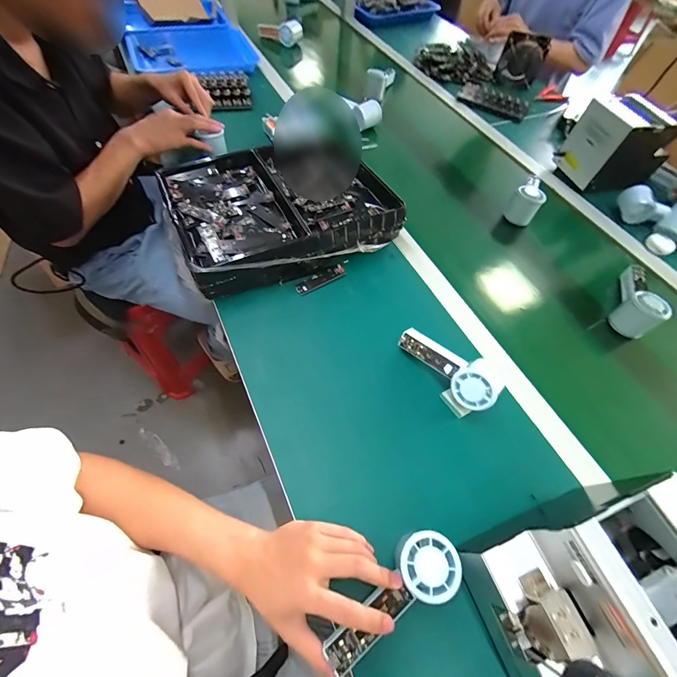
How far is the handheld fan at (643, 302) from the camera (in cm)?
57.6
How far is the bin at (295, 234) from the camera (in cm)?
60.9
